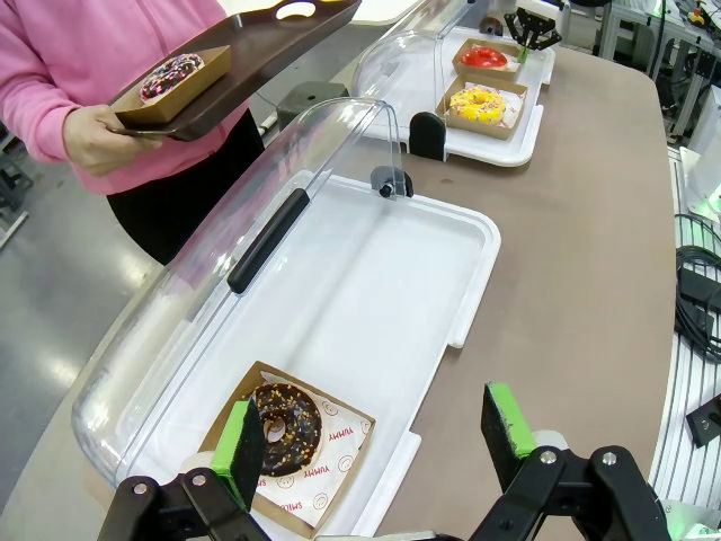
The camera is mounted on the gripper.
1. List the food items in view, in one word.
Donuts
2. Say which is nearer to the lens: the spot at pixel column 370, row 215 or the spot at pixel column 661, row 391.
I'd say the spot at pixel column 661, row 391.
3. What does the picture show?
A robot gripper reaches over a clear-lidded white tray holding a boxed donut, while a person in pink holds a dark tray with another donut and more donuts sit in the background.
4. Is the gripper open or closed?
The gripper is open.
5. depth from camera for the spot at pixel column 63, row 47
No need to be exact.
0.37 m.
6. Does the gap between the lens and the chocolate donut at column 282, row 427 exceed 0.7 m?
no
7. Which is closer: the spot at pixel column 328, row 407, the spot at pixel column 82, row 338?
Going with the spot at pixel column 328, row 407.
